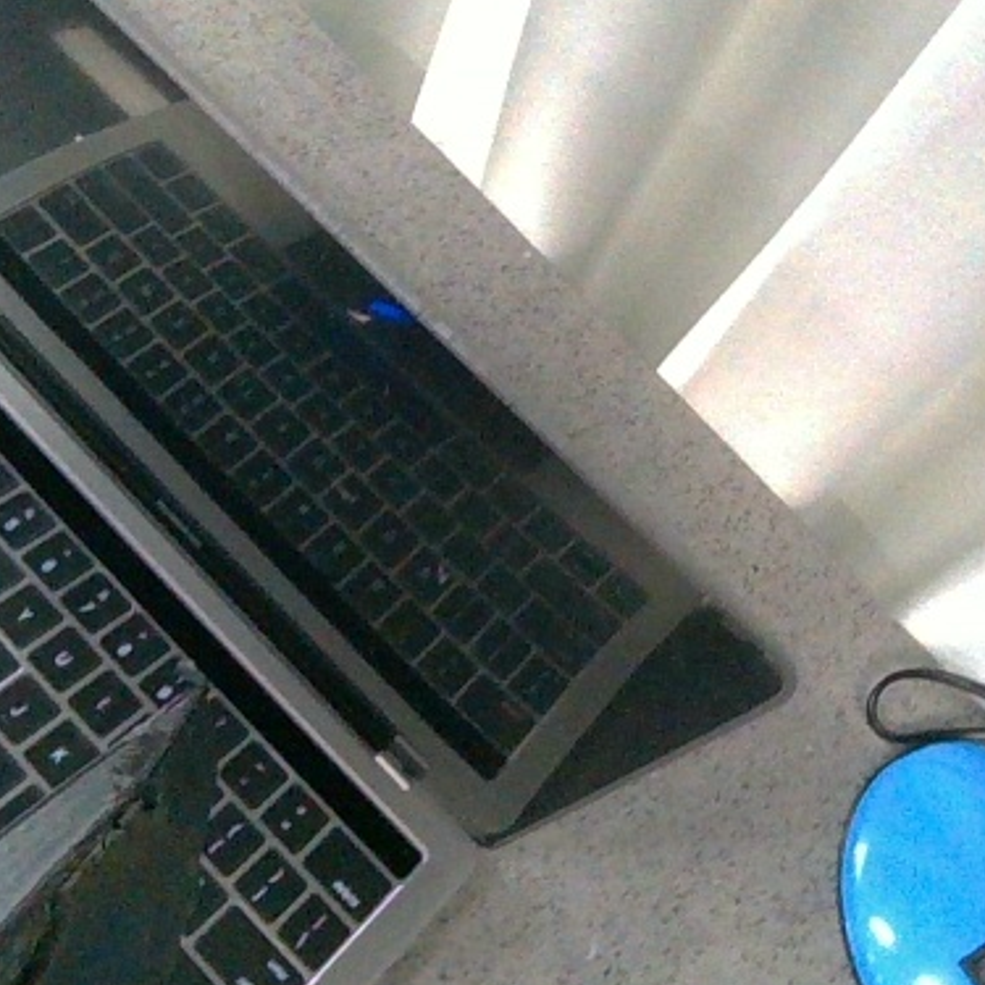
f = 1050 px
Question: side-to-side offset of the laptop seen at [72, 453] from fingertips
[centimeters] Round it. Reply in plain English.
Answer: The horizontal offset in the image from the tool tip to the laptop is 17 cm to the left.

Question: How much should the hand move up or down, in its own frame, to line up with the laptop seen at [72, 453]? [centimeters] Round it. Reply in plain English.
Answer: The up/down offset of the laptop seen at [72, 453] from the tool axis, in gripper coordinates, is 10 cm down.

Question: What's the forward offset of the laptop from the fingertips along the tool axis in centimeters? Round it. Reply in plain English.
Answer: Along the tool axis, the laptop sits beyond the tool tip by 24 cm.

